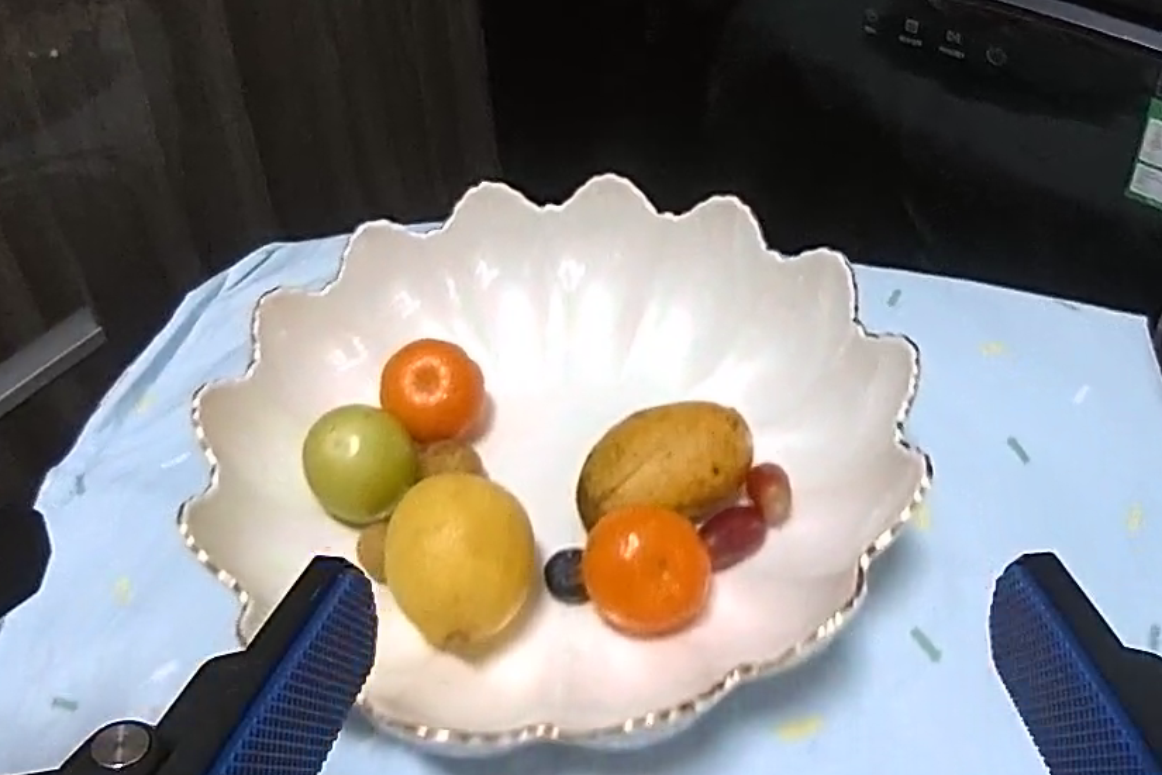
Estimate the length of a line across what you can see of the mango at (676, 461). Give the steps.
True size ~ 6.6 cm
Edge pixels: (582, 470), (752, 455)
Size in the image = sqrt((752 - 582)**2 + (470 - 455)**2) = 171 px
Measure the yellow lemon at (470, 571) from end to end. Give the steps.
True size ~ 5.8 cm
Edge pixels: (407, 493), (513, 623)
Size in the image = sqrt((513 - 407)**2 + (623 - 493)**2) = 168 px
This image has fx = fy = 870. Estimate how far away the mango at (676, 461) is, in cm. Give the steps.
Distance from the camera = focal length * true size / size in the image = 870 * 6.6 / 171 = 33.6 cm
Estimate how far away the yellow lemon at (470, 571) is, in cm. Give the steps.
Distance from the camera = focal length * true size / size in the image = 870 * 5.8 / 168 = 30.0 cm
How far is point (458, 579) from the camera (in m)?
0.273
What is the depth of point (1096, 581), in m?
0.316
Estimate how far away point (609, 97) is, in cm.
68.4
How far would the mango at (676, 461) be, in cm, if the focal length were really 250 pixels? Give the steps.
Distance from the camera = focal length * true size / size in the image = 250 * 6.6 / 171 = 9.6 cm
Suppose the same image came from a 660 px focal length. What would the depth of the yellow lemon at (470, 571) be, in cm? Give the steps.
Distance from the camera = focal length * true size / size in the image = 660 * 5.8 / 168 = 22.8 cm
